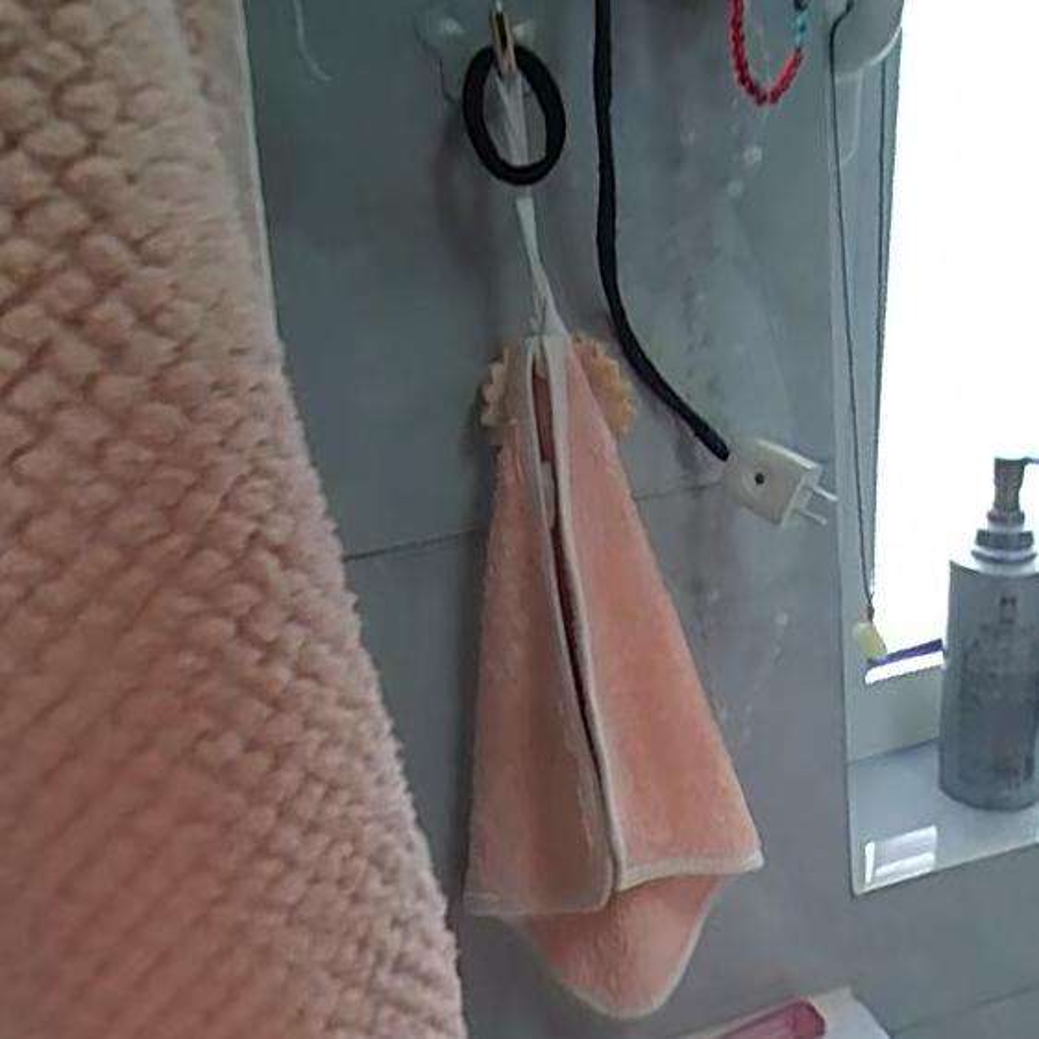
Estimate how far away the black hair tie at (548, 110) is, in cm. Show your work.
Endpoints: (516, 44), (516, 187)
True span ≈ 6.3 cm
Span in pixels = 187 − 44 = 143 px
Focal length ≈ 1060 px
Distance = focal length × true span ÷ span in pixels = 1060 × 6.3 ÷ 143 = 46.7 cm
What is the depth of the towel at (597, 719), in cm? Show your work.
Endpoints: (593, 362), (563, 984)
True span ≈ 30.7 cm
Span in pixels = √((593 − 563)² + (984 − 362)²) = 623 px
Distance = focal length × true span ÷ span in pixels = 1060 × 30.7 ÷ 623 = 52.2 cm
